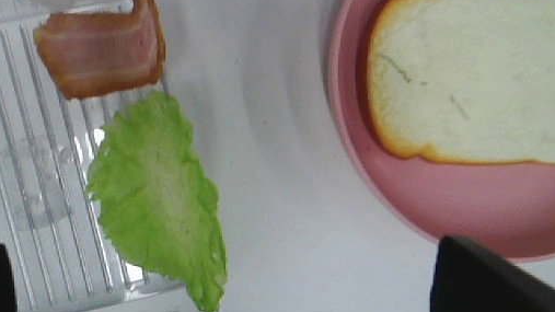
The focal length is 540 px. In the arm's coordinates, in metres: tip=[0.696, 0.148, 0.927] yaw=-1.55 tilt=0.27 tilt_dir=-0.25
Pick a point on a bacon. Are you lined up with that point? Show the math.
Bacon: at (95, 54)
Going straight down, the gripper lands at: (198, 183)
Offset right in the image ≈ -0.054 m
Offset up in the image ≈ 0.058 m
Image right, in the arm's axes = (cos(yaw), sin(yaw)) = (cos(-1.55), sin(-1.55)) = (0.021, -1.000)
Image up, in the arm's axes = (-sin(yaw), cos(yaw)) = (1.000, 0.021)
Move = offset right · image right + offset up · image up = -0.054 · (0.021, -1.000) + 0.058 · (1.000, 0.021) = (0.057, 0.055) m
New position = tip + move = (0.696, 0.148) + (0.057, 0.055) = (0.753, 0.203) m
Length of the move = √(0.057² + 0.055²) = 0.079 m
Lined up (within 0.02 m)? 0.079 ≥ 0.02, so no
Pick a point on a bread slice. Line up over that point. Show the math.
Bread slice: at (472, 61)
Going straight down, the gripper lands at: (198, 183)
Offset right in the image ≈ 0.152 m
Offset up in the image ≈ 0.057 m
Image right, in the arm's axes = (cos(yaw), sin(yaw)) = (cos(-1.55), sin(-1.55)) = (0.021, -1.000)
Image up, in the arm's axes = (-sin(yaw), cos(yaw)) = (1.000, 0.021)
Move = offset right · image right + offset up · image up = 0.152 · (0.021, -1.000) + 0.057 · (1.000, 0.021) = (0.060, -0.151) m
New position = tip + move = (0.696, 0.148) + (0.060, -0.151) = (0.756, -0.003) m
Length of the move = √(0.060² + (-0.151)²) = 0.162 m
Lined up already (within 0.02 m)? 0.162 ≥ 0.02, so no
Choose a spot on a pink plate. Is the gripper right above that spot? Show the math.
Pink plate: at (516, 209)
Going straight down, the gripper lands at: (198, 183)
Offset right in the image ≈ 0.193 m
Offset up in the image ≈ -0.029 m
Image right, in the arm's axes = (cos(yaw), sin(yaw)) = (cos(-1.55), sin(-1.55)) = (0.021, -1.000)
Image up, in the arm's axes = (-sin(yaw), cos(yaw)) = (1.000, 0.021)
Move = offset right · image right + offset up · image up = 0.193 · (0.021, -1.000) + (-0.029) · (1.000, 0.021) = (-0.025, -0.194) m
New position = tip + move = (0.696, 0.148) + (-0.025, -0.194) = (0.671, -0.046) m
Length of the move = √((-0.025)² + (-0.194)²) = 0.196 m
Lined up (within 0.02 m)? 0.196 ≥ 0.02, so no
